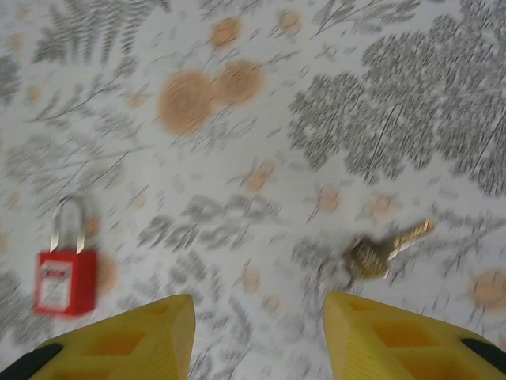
### Gripper needs clearance from the key. Right or left?
left

### The camera is staying still. Which way should the small red padlock move so it's centred from side to side in the photo?
right

### If the camera-carrying gripper advances 47 millimetres, do the fingertips travel past the point even with the key?
nope

